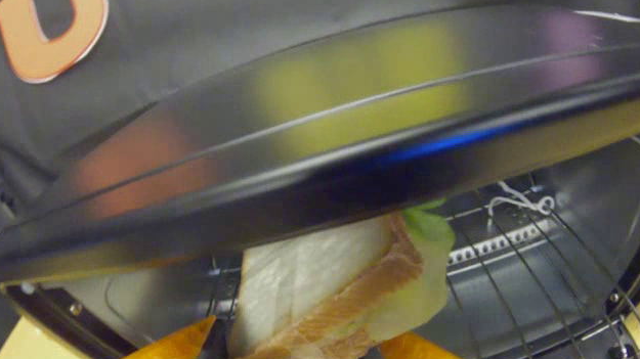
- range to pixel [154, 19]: 427 millimetres
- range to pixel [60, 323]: 80 millimetres
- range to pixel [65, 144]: 495 millimetres
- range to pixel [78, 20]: 406 millimetres
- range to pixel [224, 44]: 452 millimetres
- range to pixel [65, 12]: 393 millimetres
